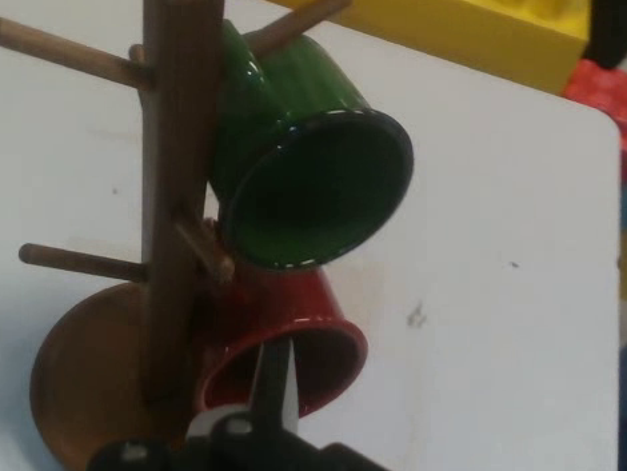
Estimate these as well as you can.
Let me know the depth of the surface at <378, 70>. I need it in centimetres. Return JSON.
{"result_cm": 76.7}

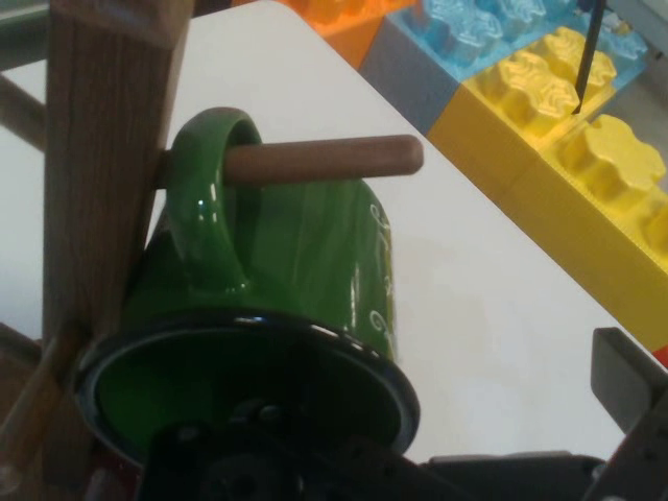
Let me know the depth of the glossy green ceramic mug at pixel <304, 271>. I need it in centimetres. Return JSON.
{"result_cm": 15.9}

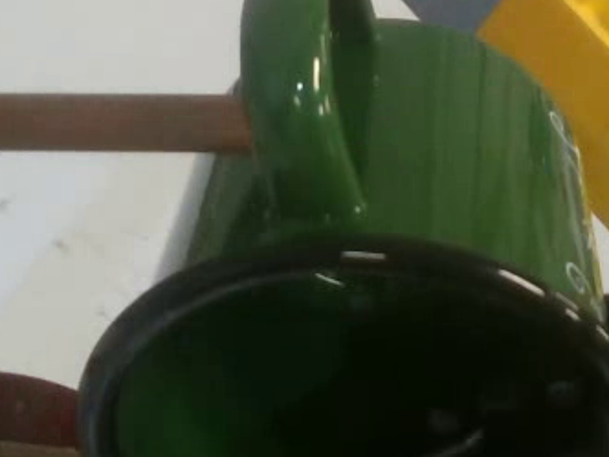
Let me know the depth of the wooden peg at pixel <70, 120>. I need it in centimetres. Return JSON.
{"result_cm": 17.5}

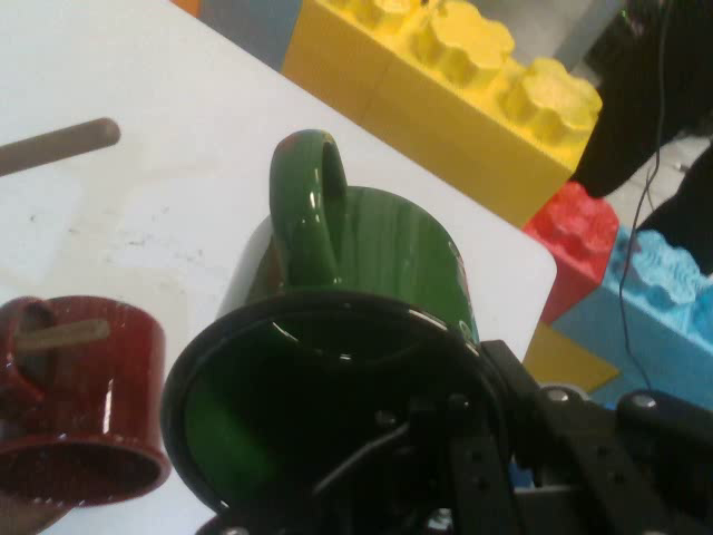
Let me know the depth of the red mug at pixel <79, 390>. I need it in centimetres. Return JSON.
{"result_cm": 33.7}

